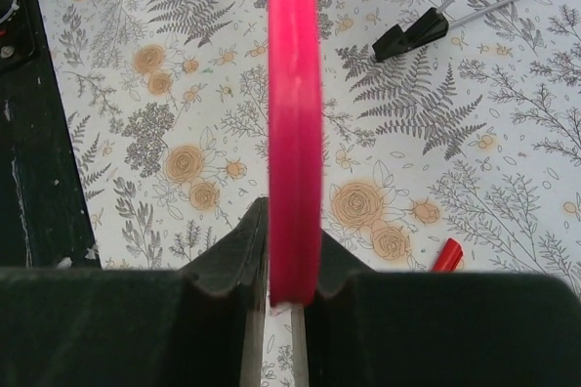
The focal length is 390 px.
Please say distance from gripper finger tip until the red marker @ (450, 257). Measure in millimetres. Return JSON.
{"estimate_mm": 198}
